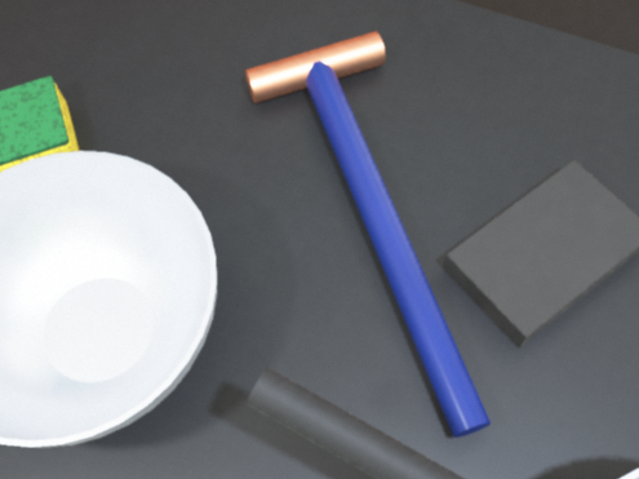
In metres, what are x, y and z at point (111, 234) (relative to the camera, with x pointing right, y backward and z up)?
(-0.151, -0.507, 0.004)

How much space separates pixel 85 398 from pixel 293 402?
7.46 inches

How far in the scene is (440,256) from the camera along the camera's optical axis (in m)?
0.511

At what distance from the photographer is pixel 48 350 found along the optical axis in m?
0.484

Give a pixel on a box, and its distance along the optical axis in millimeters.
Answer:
(546, 252), 484 millimeters

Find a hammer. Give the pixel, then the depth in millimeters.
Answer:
(378,212), 500 millimeters

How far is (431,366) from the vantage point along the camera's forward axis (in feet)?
1.485

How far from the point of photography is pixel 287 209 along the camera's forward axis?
533 mm

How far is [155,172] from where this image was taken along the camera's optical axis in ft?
1.501

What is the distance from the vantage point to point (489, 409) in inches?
18.08

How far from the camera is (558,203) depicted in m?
0.501

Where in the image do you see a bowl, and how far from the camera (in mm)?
[60, 300], 501 mm

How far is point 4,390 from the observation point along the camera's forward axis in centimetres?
45.1

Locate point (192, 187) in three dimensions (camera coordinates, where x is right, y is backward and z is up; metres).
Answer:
(-0.098, -0.545, 0.040)
